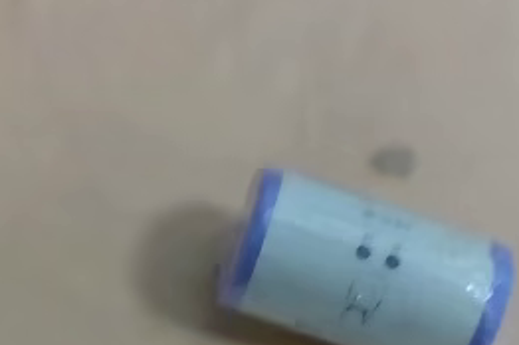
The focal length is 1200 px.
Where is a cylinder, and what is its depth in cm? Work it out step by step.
Location: (341, 266)
Opposite edges: (240, 233), (501, 320)
Size in the image = √((501 - 240)² + (320 - 233)²) = 275 px
Real size ≈ 11.2 cm
Distance = focal length × real size / size in the image = 1200 × 11.2 / 275 = 48.9 cm
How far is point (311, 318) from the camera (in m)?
0.507
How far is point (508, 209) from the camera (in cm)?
59.2
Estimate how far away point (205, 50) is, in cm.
60.4
